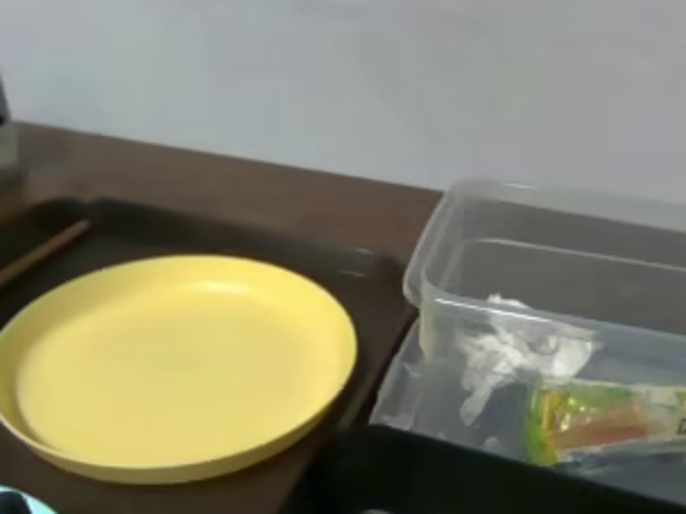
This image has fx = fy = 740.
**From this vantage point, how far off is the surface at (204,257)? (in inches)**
About 18.2 inches from the camera.

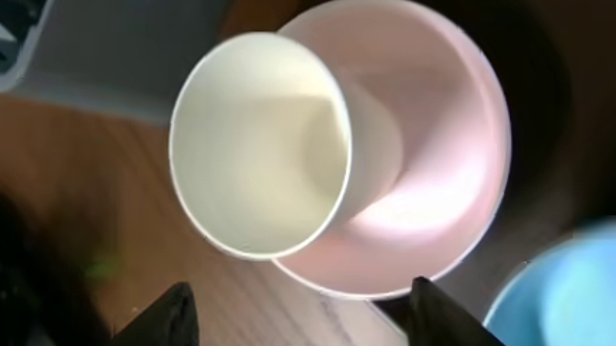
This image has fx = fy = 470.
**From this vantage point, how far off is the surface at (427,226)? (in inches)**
About 8.0 inches from the camera.

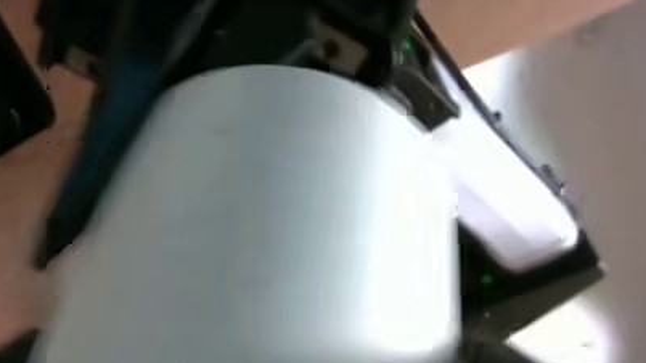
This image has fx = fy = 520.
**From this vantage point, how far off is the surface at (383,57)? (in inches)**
About 6.4 inches from the camera.

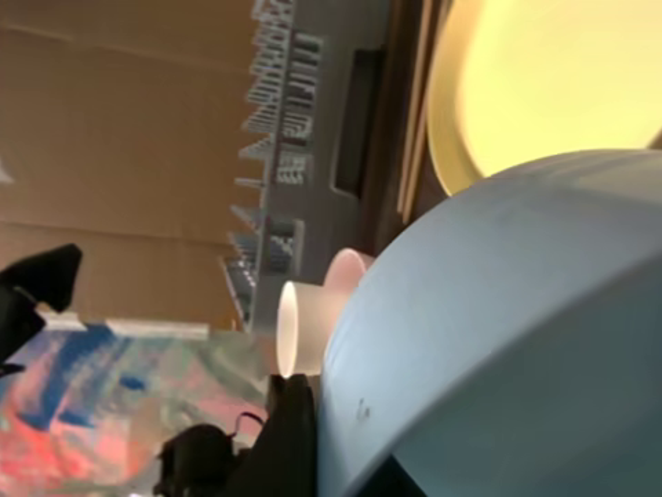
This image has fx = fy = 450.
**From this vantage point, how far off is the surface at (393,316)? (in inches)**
About 3.0 inches from the camera.

